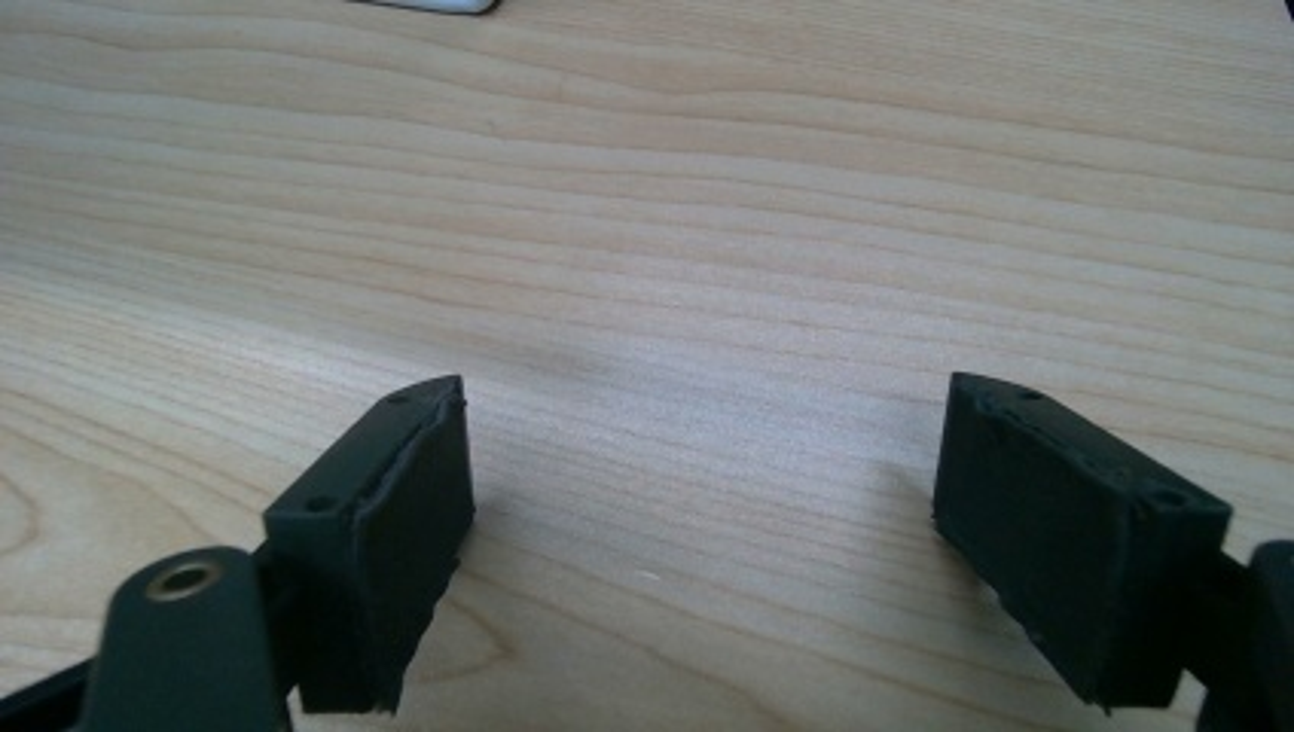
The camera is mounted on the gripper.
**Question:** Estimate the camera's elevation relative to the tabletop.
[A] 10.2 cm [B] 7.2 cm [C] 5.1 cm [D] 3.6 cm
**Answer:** A

